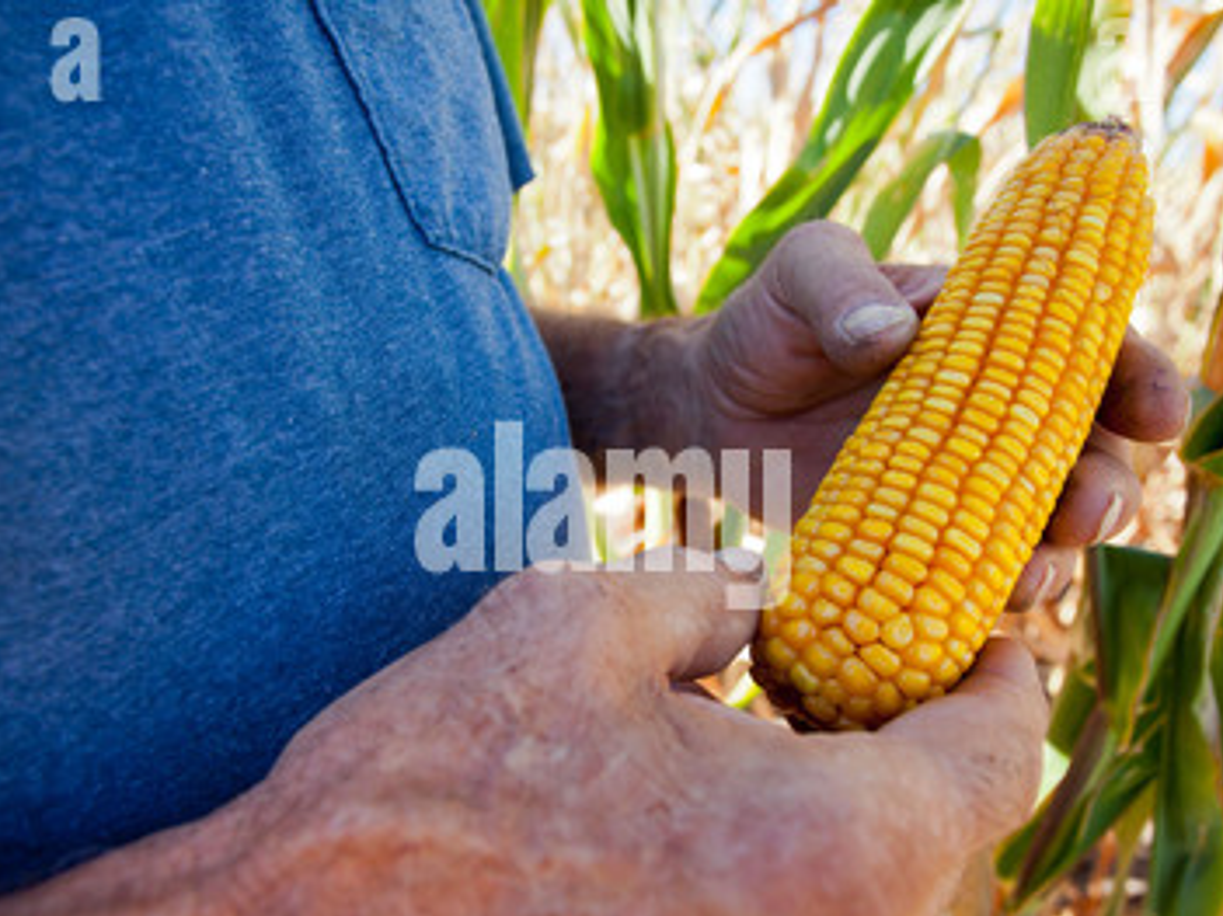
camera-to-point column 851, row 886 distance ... 19.6 cm
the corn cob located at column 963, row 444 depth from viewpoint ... 29.3 cm
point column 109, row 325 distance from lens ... 22.4 cm
